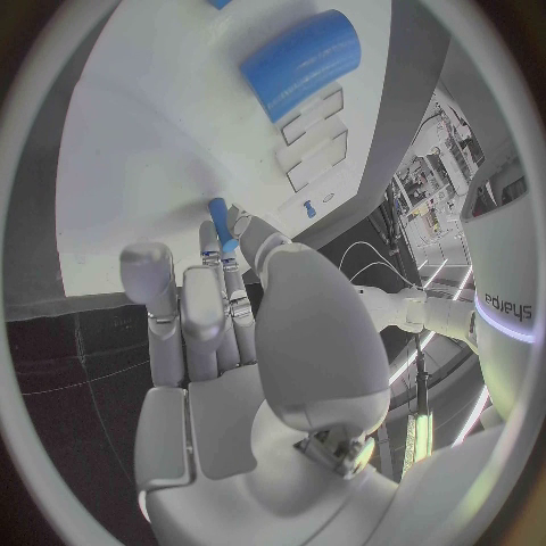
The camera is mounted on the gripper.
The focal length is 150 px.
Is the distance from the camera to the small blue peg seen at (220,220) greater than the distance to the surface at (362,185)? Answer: no
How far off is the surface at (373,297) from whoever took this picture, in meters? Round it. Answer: Approximately 0.35 meters.
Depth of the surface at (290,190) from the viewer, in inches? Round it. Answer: The depth is 7 inches.
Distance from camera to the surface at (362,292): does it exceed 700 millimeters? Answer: no
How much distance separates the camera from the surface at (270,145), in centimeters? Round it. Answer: It's about 11 centimeters away.
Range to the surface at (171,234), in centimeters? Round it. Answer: 14 centimeters.
